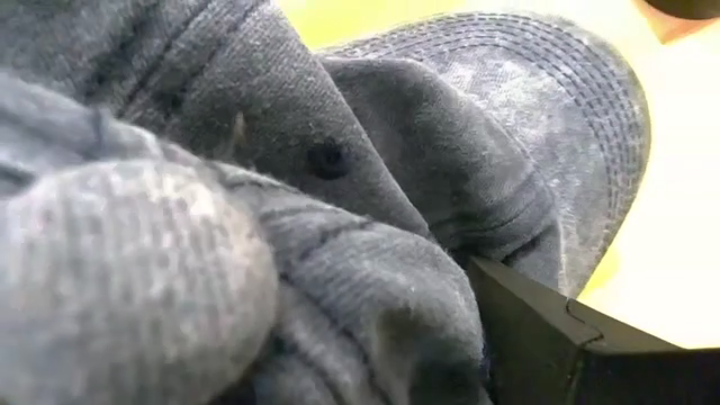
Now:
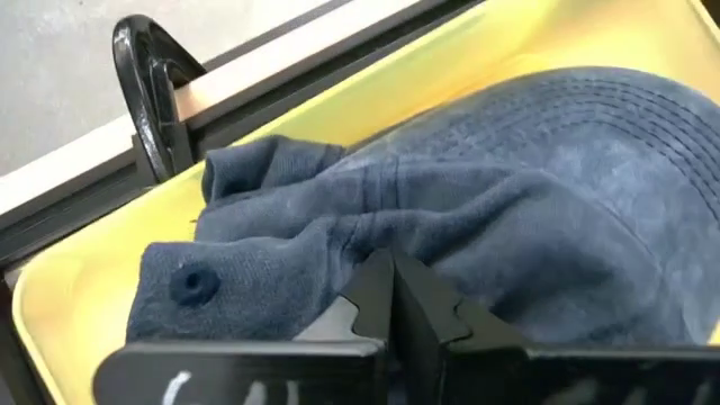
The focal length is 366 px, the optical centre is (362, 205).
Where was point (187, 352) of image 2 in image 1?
on the gripper
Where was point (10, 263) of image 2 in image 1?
out of view
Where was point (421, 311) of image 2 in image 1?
on the gripper
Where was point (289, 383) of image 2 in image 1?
on the gripper
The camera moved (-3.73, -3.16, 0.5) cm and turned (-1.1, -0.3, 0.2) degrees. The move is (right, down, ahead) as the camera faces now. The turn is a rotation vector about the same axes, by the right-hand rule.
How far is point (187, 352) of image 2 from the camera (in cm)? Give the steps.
In image 1: it moves with the camera, so can't triangulate
Depth by eye ≈ 3.4 cm
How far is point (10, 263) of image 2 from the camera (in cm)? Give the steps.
In image 1: out of view, so can't triangulate
Depth by eye ≈ 17.3 cm
